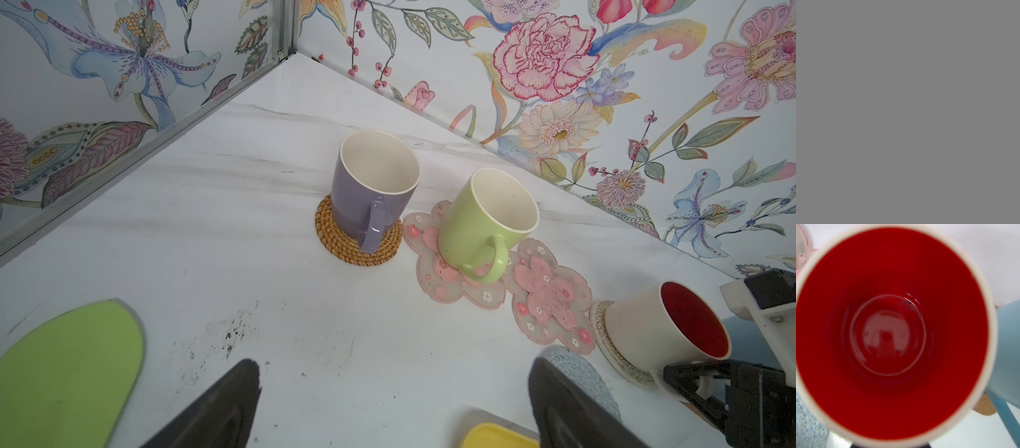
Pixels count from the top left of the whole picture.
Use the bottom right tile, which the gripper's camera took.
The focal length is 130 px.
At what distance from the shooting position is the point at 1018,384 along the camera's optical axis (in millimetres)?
87

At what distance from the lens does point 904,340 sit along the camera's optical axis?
0.416ft

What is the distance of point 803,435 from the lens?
11.0 centimetres

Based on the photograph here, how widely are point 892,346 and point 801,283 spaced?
0.09 meters

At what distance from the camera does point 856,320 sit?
11.5 centimetres

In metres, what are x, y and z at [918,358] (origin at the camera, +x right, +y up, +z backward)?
(0.009, -0.020, -0.127)

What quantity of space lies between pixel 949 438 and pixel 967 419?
28mm

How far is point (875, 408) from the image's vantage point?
0.210 feet

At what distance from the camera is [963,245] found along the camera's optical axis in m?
0.16

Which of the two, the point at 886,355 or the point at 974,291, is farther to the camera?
the point at 886,355

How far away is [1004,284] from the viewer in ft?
0.57

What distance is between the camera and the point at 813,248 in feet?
0.38

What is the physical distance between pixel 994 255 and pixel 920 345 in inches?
5.84

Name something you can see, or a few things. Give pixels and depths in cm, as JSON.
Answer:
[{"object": "brown coaster", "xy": [984, 405], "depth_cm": 15.7}]

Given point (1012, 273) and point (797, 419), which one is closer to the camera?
point (797, 419)

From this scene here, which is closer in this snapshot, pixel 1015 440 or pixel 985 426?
pixel 1015 440

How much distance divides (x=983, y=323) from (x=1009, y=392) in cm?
6.2

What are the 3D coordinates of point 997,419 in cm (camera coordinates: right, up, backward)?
(10.0, -8.8, -16.6)
